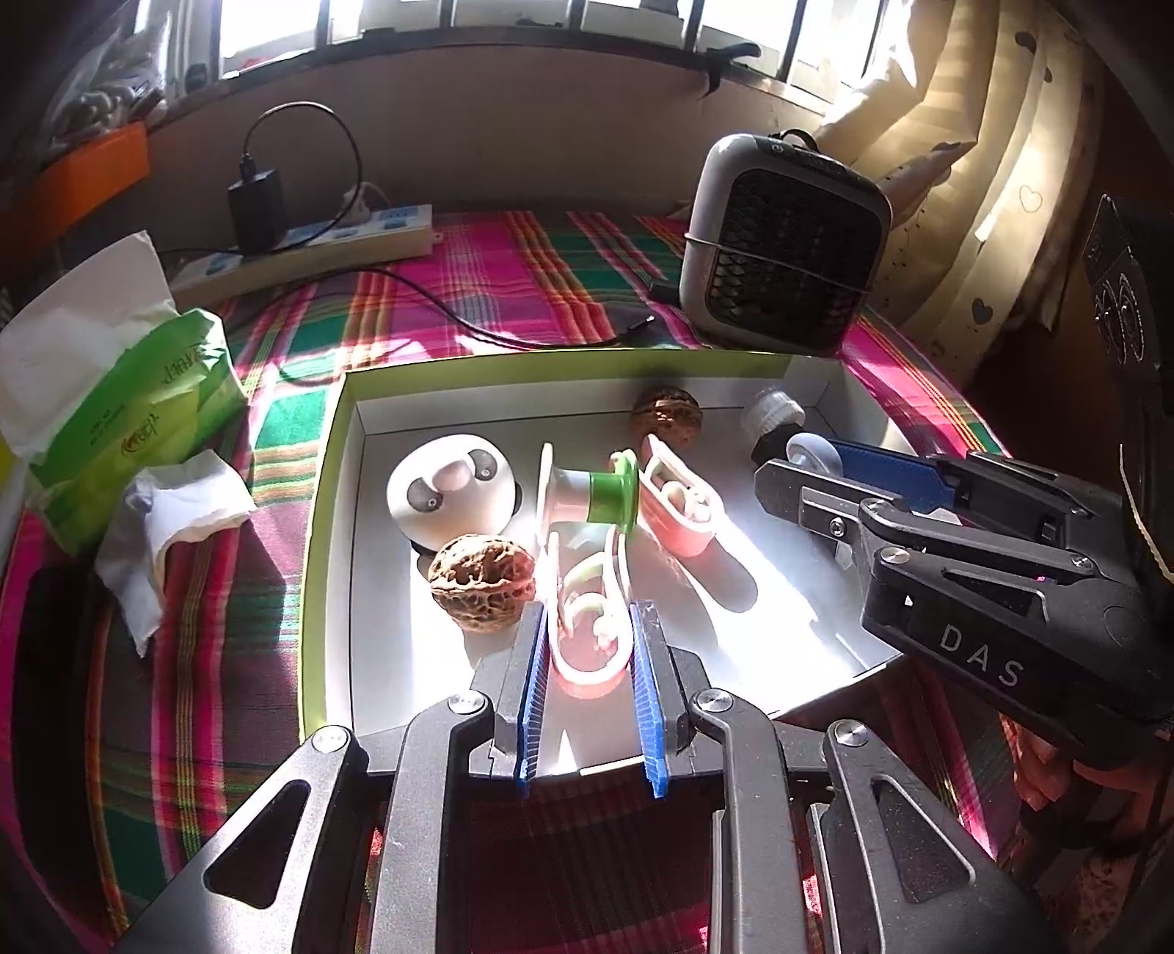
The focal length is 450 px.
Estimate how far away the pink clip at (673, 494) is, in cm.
16.3
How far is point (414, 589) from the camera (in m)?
0.139
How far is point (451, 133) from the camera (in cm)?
34.4
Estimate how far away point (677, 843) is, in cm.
10.1
